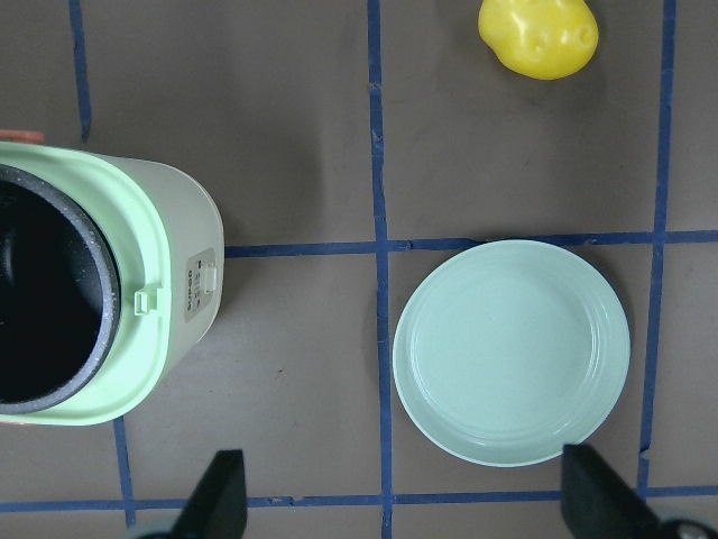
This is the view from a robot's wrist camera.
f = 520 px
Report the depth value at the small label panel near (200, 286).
0.355 metres
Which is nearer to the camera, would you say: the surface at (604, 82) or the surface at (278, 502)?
the surface at (604, 82)
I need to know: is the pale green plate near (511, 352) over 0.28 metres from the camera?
yes
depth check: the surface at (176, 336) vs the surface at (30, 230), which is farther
the surface at (30, 230)
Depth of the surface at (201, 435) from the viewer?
0.482 metres
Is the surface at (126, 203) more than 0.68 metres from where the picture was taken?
no
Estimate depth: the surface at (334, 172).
0.440 metres
